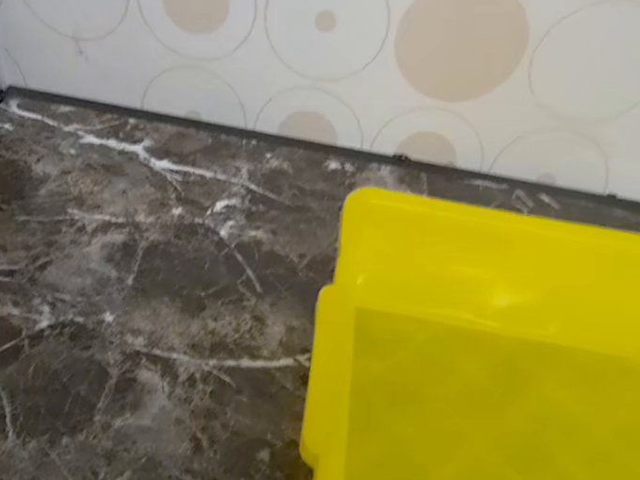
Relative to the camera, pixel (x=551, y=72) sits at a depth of 21.5 inches.
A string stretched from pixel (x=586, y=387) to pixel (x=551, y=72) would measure 9.7 inches.
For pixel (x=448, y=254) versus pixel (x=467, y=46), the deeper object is pixel (x=467, y=46).
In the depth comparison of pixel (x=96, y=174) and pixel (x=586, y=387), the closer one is pixel (x=586, y=387).
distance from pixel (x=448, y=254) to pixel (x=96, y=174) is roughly 11.3 inches
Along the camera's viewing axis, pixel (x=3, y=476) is 13.7 inches out.
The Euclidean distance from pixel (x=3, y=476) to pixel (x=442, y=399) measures 10.5 inches.
